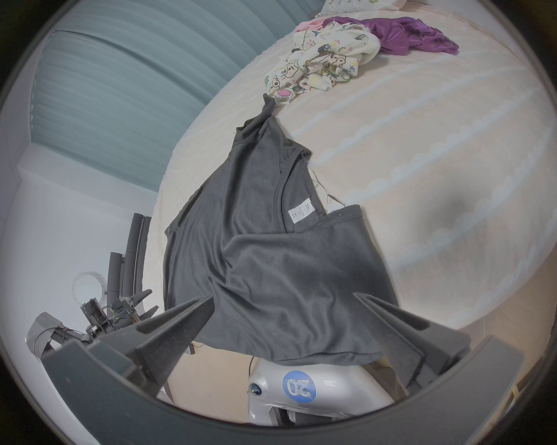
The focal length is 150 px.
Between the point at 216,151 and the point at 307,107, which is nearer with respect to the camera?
the point at 307,107

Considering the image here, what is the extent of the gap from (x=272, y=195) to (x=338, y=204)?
0.10m

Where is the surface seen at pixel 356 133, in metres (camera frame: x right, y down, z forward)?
(0.104, -0.118, 0.167)

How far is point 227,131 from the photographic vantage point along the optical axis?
0.42 meters

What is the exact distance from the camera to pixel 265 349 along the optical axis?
0.16 meters

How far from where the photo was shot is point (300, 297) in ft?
0.49

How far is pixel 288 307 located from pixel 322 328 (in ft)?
0.14

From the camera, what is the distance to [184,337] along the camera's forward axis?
5.7 cm

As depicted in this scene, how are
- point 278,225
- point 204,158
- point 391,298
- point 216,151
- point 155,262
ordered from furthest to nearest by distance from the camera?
point 155,262 → point 204,158 → point 216,151 → point 278,225 → point 391,298

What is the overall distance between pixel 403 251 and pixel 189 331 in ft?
0.56

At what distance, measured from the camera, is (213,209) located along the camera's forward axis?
0.32 metres

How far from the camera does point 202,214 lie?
0.35m

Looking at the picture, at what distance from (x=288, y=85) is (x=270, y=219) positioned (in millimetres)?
284

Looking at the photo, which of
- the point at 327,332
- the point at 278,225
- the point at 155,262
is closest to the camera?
the point at 327,332

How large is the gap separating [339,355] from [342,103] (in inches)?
13.21

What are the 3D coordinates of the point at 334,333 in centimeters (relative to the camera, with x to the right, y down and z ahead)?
(5.5, 10.8, 12.2)

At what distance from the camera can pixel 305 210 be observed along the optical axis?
0.18 m

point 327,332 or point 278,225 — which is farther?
point 278,225

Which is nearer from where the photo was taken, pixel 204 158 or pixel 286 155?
pixel 286 155

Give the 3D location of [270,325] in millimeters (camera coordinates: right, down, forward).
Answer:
(-9, 125, 161)

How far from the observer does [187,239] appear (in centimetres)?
37.1

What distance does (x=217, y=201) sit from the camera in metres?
0.31
